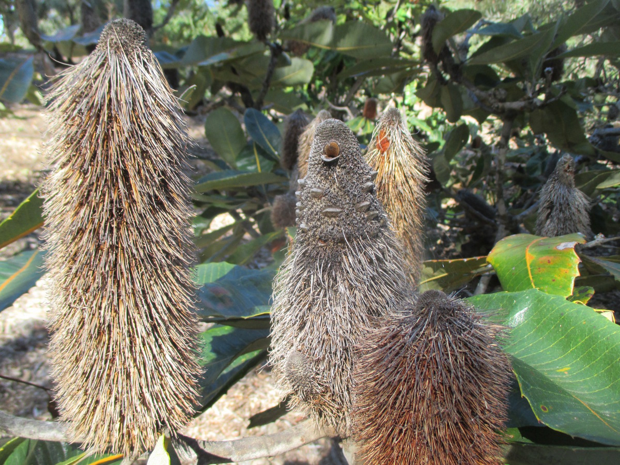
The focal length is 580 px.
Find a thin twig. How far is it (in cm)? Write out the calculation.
Position in the image: (269, 74)
Opposite edges: (258, 109), (277, 44)
Size in pixels = √((277 - 258)² + (109 - 44)²) = 68 px
Physical size ≈ 8.6 cm
Distance = focal length · physical size / size in pixels = 580 · 8.6 / 68 = 73.4 cm
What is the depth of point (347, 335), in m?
0.329
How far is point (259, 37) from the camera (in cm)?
74.2
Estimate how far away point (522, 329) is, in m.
0.354
